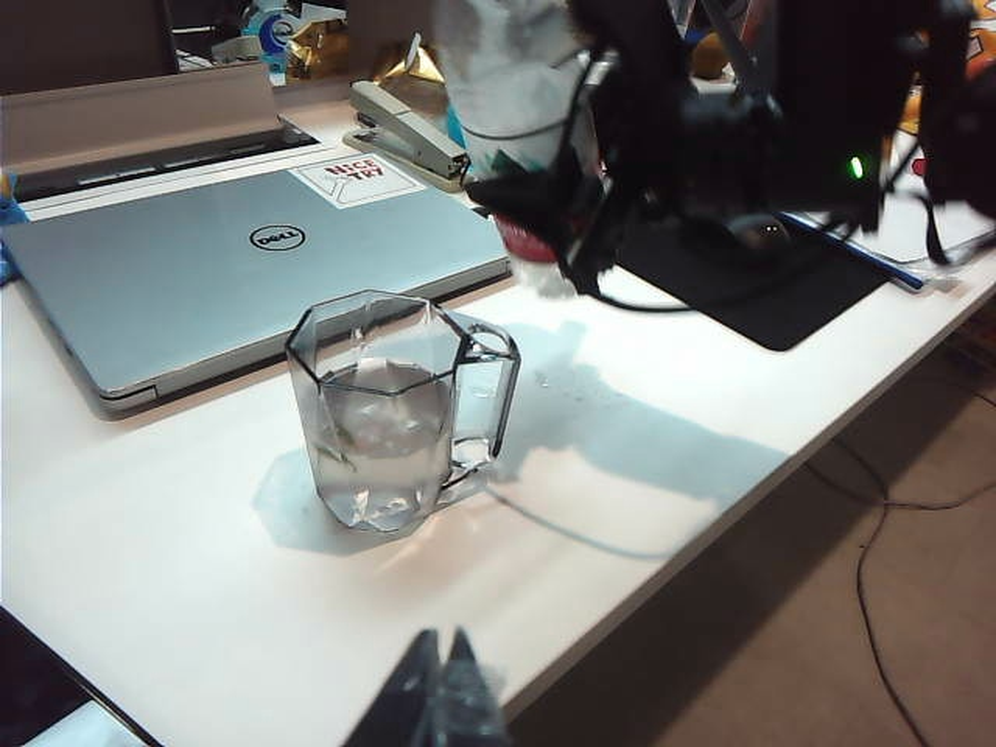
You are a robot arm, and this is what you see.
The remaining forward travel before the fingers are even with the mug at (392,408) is eight inches.
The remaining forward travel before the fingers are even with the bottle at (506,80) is eleven inches.
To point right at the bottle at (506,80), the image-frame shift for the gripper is up.
